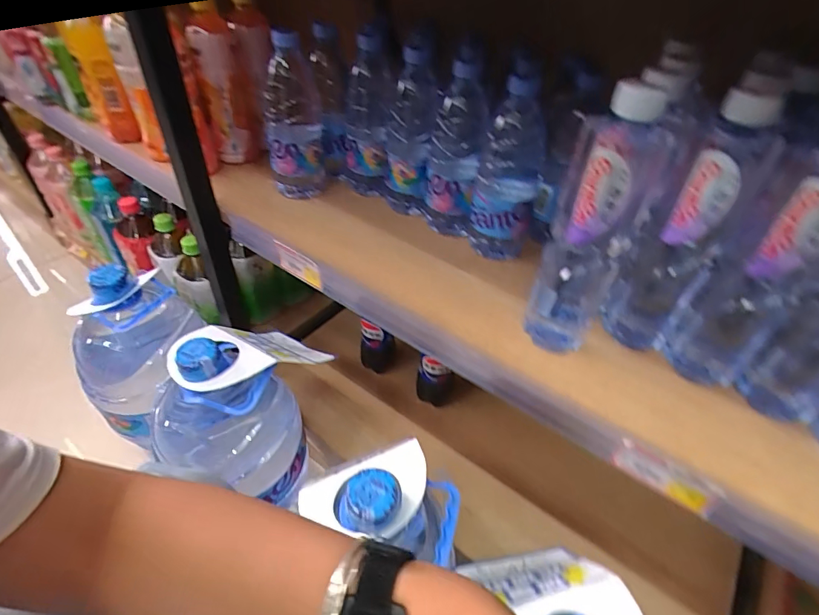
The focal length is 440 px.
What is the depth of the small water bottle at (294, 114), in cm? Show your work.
Edge pixels: (285, 28), (298, 199)
True size ≈ 23.2 cm
Size in the image = √((298 - 285)² + (199 - 28)²) = 171 px
Depth = focal length × true size / size in the image = 440 × 23.2 / 171 = 59.7 cm
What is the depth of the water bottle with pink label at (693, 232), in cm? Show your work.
Edge pixels: (779, 94), (632, 349)
True size ≈ 24.9 cm
Size in the image = √((779 - 632)² + (349 - 94)²) = 294 px
Depth = focal length × true size / size in the image = 440 × 24.9 / 294 = 37.3 cm
